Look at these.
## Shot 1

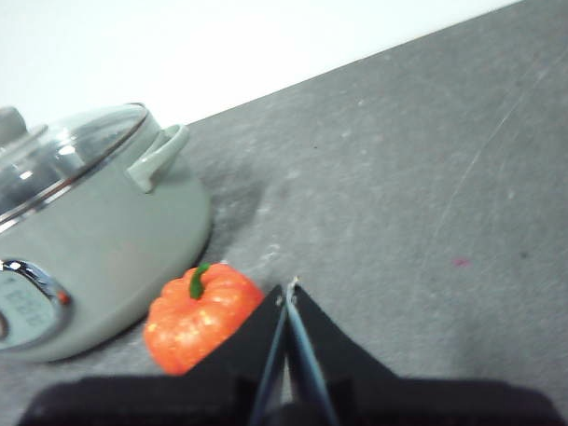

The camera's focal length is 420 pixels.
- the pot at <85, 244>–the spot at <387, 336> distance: 0.224 m.
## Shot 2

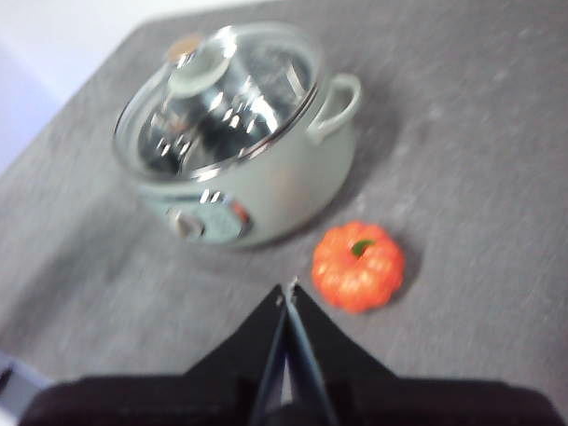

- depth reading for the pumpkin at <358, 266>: 0.356 m.
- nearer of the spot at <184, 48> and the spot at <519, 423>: The spot at <519, 423>.
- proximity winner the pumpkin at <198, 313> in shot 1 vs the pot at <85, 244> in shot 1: The pumpkin.
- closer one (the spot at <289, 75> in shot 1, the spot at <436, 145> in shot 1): The spot at <436, 145> in shot 1.
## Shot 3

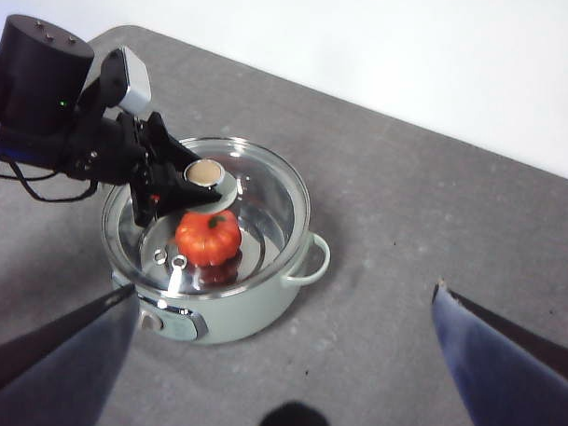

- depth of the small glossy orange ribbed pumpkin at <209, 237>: 0.505 m.
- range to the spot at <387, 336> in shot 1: 0.256 m.
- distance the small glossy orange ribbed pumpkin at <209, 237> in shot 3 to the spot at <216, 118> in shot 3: 0.363 m.
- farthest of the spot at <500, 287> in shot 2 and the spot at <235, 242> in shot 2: The spot at <235, 242> in shot 2.
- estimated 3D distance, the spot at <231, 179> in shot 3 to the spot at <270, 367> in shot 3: 0.235 m.
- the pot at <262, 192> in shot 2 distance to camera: 0.389 m.
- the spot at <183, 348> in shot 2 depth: 0.435 m.
